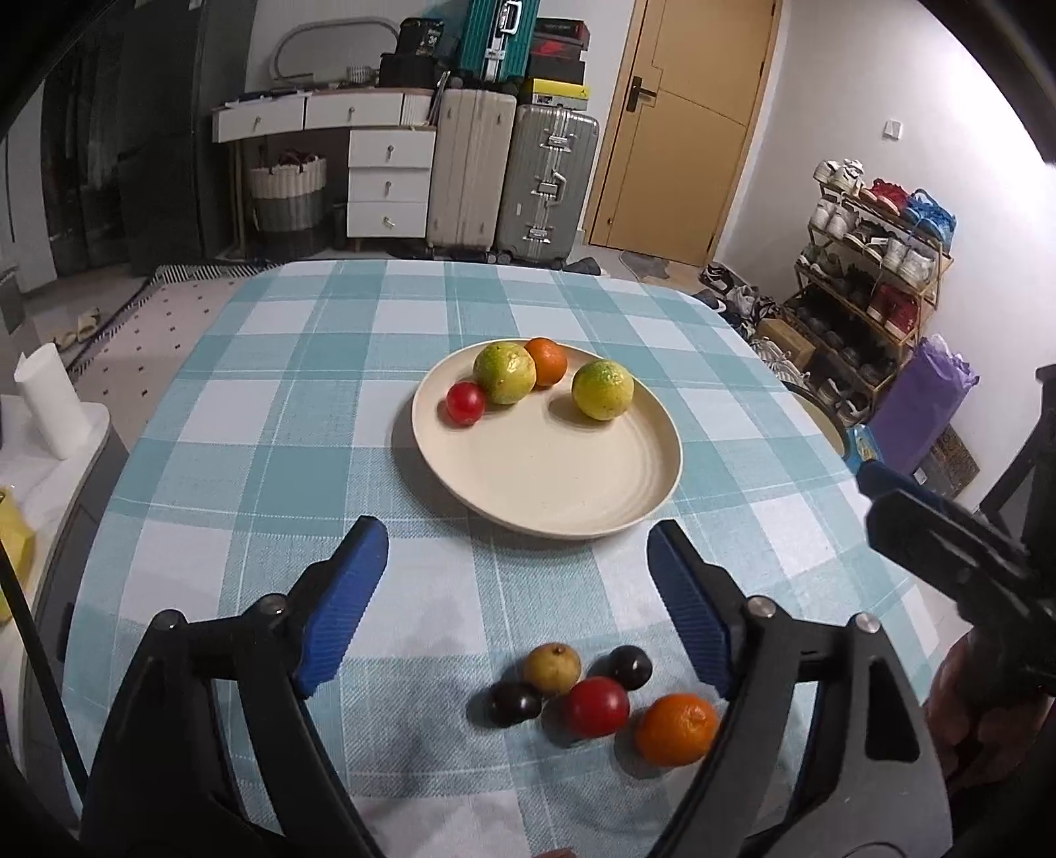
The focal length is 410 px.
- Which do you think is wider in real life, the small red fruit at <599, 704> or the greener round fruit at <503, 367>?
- the greener round fruit
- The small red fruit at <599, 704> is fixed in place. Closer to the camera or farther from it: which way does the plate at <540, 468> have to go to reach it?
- closer
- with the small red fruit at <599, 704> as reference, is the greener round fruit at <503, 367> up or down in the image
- up
